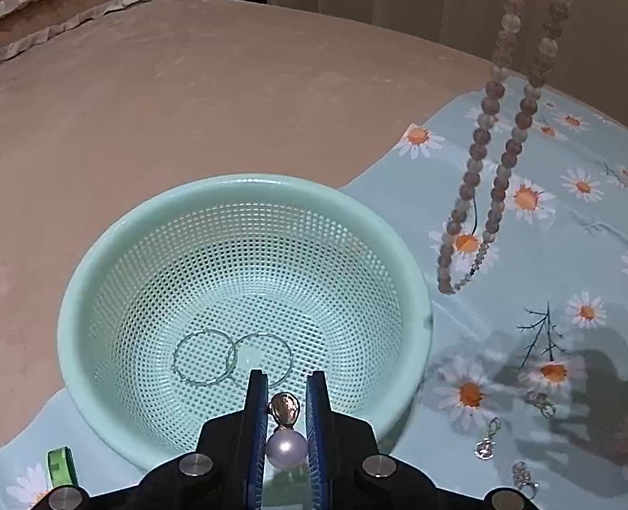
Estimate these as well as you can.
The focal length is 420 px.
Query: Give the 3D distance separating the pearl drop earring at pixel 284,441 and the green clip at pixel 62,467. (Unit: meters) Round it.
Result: 0.19
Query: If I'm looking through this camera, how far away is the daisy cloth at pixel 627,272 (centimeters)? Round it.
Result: 33
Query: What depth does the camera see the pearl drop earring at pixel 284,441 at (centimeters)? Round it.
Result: 11
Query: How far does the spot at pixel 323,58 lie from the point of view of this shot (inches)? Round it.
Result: 25
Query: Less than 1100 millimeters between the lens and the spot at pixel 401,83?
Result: yes
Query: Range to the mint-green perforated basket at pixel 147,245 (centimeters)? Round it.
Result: 27
